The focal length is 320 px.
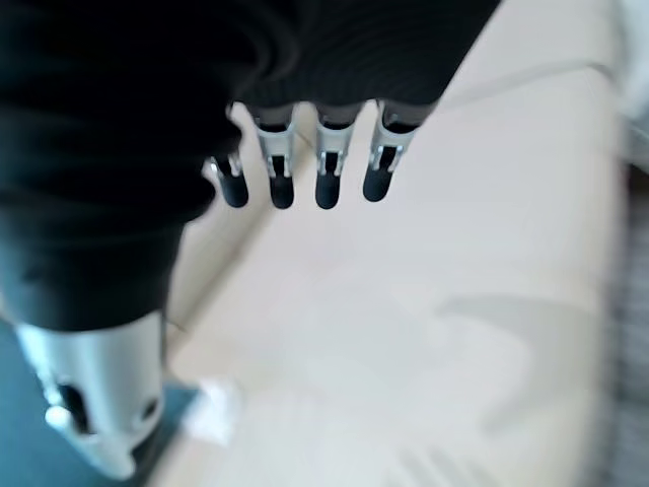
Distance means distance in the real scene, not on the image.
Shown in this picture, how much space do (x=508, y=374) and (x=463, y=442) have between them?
79 mm

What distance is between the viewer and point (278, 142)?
152 millimetres

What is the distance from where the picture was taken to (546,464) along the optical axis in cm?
26.3

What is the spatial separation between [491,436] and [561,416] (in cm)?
6.0

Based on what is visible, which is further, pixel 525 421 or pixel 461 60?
pixel 525 421

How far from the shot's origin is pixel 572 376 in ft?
0.942

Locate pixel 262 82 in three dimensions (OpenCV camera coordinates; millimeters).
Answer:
(-10, -38, 69)

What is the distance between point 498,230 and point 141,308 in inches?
17.35

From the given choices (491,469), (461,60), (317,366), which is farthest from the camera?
(317,366)

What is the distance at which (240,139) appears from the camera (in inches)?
2.57

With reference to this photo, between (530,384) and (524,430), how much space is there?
0.042 m

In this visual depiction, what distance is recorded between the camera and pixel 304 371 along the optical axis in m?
0.469

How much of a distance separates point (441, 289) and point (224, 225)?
560 mm

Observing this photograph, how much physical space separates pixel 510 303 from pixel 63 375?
1.296 feet

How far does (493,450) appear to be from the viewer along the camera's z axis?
0.288 m

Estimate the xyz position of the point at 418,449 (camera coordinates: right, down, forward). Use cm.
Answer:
(11.0, 19.3, 32.5)

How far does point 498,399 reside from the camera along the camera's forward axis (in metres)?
0.310

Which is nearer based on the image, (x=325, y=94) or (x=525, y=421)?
(x=325, y=94)

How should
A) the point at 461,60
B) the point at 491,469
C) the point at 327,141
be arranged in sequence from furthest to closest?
the point at 491,469, the point at 327,141, the point at 461,60

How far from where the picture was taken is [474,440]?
302mm

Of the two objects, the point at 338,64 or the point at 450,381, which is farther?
the point at 450,381

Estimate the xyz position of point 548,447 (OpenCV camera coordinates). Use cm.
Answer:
(20.1, 15.9, 26.9)

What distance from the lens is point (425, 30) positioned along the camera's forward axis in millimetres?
62
